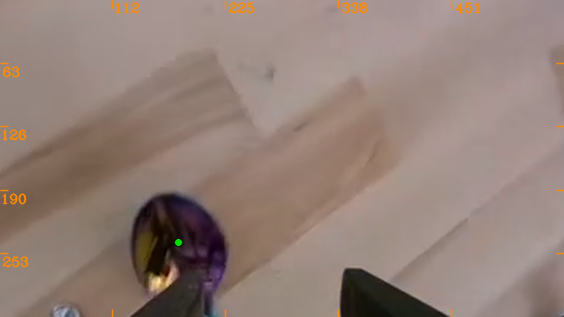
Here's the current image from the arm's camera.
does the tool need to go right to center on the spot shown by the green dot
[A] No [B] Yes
[A] No
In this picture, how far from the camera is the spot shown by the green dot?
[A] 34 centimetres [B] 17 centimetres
[B] 17 centimetres
